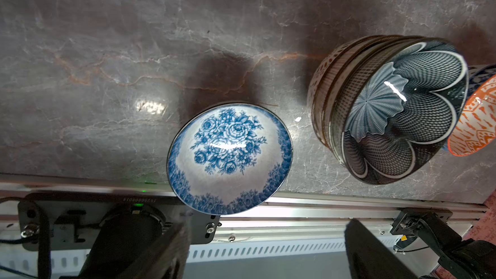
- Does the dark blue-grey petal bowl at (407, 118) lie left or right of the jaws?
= right
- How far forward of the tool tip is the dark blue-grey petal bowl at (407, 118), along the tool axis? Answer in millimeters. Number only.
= 107
